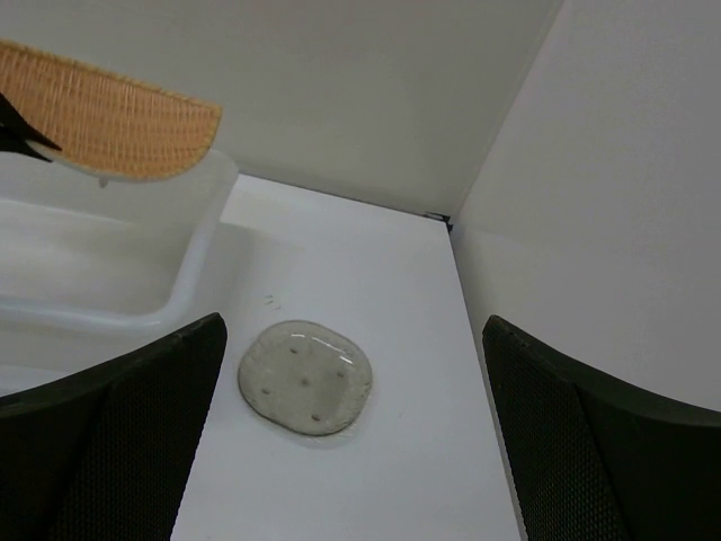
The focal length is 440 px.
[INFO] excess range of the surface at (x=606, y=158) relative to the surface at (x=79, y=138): 6.7 cm.
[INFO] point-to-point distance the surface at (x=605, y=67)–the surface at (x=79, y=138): 54.9 cm.
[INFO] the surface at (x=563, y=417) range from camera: 8.6 cm.
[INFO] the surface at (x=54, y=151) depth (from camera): 36.8 cm.
